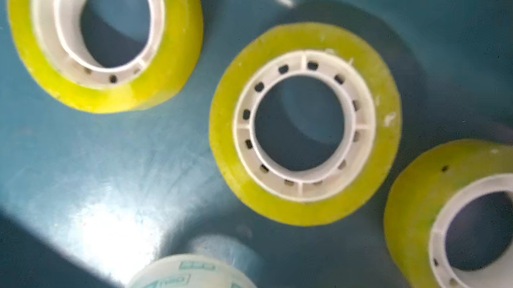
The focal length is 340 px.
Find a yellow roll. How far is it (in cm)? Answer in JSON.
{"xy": [304, 198], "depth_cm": 8.9}
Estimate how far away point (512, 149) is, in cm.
8.3
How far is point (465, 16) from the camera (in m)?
0.091
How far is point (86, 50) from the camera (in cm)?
10.5
